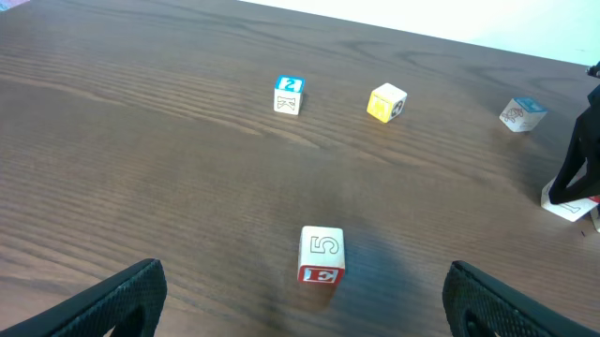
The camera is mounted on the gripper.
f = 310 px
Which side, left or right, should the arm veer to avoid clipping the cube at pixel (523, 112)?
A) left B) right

A

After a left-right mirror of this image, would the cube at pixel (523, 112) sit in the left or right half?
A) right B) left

B

